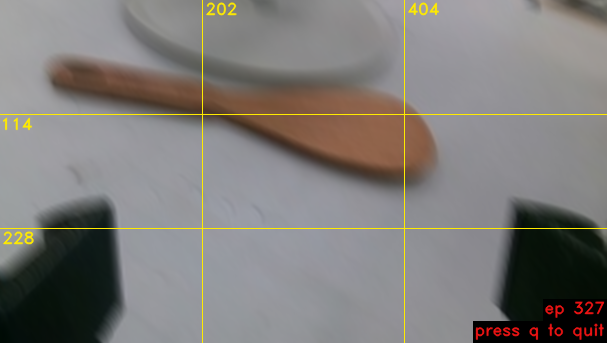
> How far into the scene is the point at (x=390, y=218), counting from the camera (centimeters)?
24.9 cm
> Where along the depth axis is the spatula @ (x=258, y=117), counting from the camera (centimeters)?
27.6 cm
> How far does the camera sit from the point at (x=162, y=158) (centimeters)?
24.5 cm
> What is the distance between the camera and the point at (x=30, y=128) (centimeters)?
24.0 cm
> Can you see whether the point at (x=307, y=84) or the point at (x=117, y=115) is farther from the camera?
the point at (x=307, y=84)
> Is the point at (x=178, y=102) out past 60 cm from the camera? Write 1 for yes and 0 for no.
0
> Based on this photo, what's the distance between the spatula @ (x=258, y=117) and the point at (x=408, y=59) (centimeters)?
16.2 cm
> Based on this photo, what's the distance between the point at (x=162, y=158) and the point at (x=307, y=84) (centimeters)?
11.4 cm
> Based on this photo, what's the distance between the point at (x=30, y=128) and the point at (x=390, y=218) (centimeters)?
18.9 cm
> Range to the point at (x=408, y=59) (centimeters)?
38.7 cm
